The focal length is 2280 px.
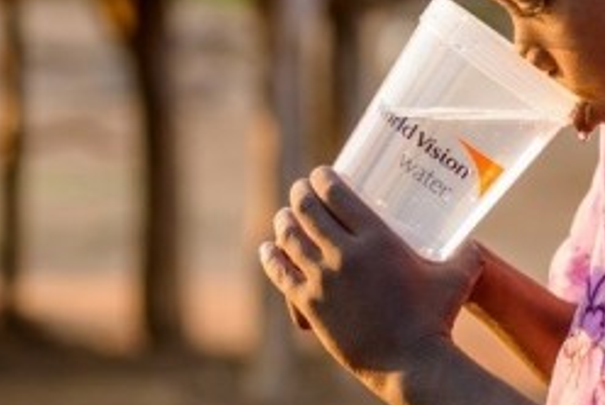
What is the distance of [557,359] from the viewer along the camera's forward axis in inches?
70.6

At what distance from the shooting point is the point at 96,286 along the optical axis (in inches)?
475

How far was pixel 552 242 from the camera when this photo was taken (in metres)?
14.0

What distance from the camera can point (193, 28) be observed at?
22916 millimetres

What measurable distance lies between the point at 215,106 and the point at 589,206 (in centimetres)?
1956

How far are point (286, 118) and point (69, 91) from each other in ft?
41.5

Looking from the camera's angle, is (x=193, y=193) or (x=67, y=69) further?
(x=67, y=69)

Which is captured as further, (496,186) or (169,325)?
(169,325)

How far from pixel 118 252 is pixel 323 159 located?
4.09 meters

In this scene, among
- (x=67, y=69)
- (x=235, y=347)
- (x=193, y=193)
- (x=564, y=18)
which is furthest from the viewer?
(x=67, y=69)

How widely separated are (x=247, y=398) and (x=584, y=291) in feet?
21.1

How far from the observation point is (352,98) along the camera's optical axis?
9.25m

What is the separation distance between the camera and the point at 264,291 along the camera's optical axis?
27.1ft

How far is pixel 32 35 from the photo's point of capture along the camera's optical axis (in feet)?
76.9

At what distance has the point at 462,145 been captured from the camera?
5.40 ft

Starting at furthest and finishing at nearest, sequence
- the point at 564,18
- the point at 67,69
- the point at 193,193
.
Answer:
1. the point at 67,69
2. the point at 193,193
3. the point at 564,18

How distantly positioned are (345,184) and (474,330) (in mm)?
8573

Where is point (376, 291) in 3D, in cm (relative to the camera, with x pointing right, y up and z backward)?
(5, -6, -161)

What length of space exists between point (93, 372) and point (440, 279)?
7341 mm

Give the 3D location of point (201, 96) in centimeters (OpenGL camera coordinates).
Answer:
(-95, 99, -2143)

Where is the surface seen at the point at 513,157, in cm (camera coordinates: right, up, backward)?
(15, 3, -167)

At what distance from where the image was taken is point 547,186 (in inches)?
694

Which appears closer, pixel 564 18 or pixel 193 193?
pixel 564 18
